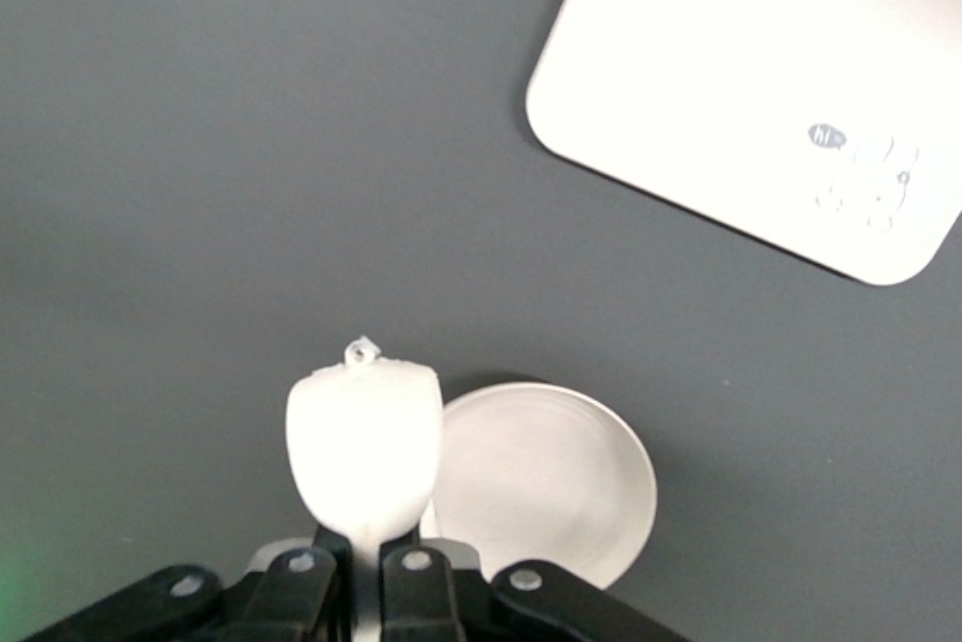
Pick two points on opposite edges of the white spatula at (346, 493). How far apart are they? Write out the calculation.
Physical span ≈ 2.7 cm
Edges: (300, 493), (430, 493)
Apparent span = 430 - 300 = 130 px
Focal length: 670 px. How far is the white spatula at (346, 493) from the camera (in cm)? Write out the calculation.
Depth = focal length · physical span / apparent span = 670 · 2.7 / 130 = 13.9 cm
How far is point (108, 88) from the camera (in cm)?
45.4
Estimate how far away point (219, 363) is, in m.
0.503
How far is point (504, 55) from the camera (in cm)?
44.1
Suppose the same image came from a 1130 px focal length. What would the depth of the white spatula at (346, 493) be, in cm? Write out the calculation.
Depth = focal length · physical span / apparent span = 1130 · 2.7 / 130 = 23.5 cm
